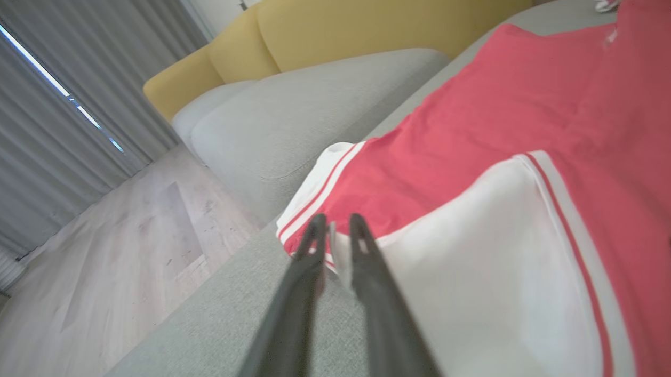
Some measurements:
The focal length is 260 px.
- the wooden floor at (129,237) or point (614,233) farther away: The wooden floor at (129,237).
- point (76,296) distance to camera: 123.3 cm.
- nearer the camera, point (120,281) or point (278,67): Point (120,281).
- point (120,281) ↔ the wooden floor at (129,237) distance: 44.5 cm.
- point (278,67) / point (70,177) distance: 271.1 cm.
